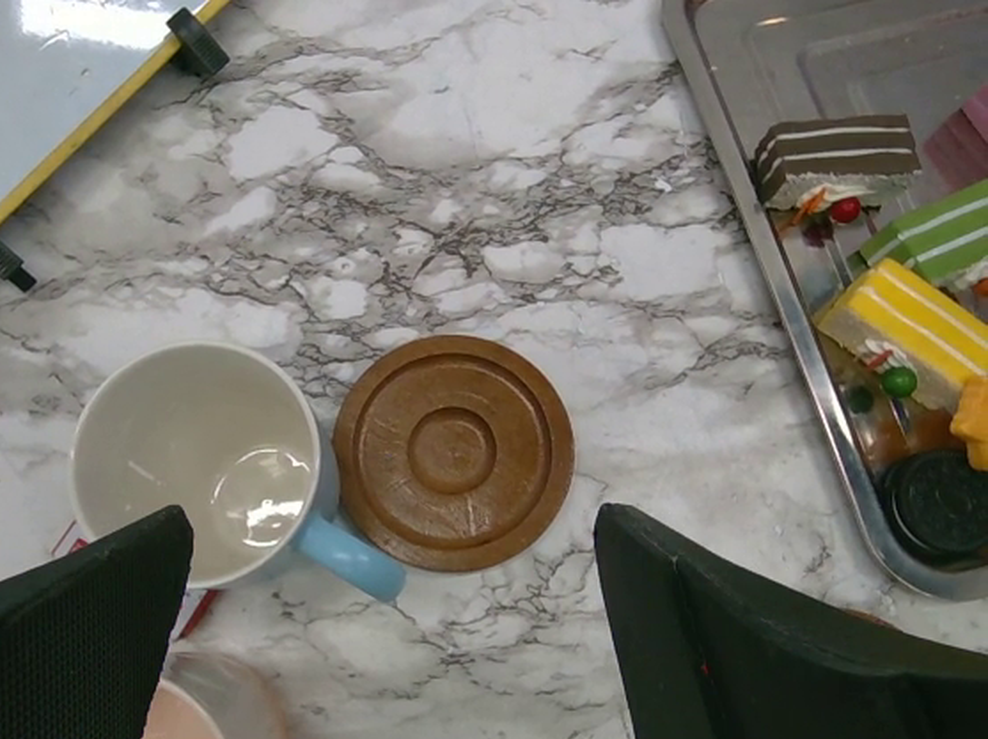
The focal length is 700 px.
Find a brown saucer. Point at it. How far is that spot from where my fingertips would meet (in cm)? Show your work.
Where the fingertips would meet: at (393, 521), depth: about 14.9 cm
Brown saucer: at (453, 438), depth: about 32.1 cm
Forward = object depth - fingertip depth = 32.1 - 14.9 = 17.2 cm
Right of the fingertips: about 1.9 cm
Down from the fingertips: about -1.7 cm
Straight-line distance = sqrt(forward^2 + right^2 + down^2) = sqrt(17.2^2 + 1.9^2 + (-1.7)^2) = 17.4 cm
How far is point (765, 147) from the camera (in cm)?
33.5
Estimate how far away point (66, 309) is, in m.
0.348
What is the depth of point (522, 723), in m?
0.298
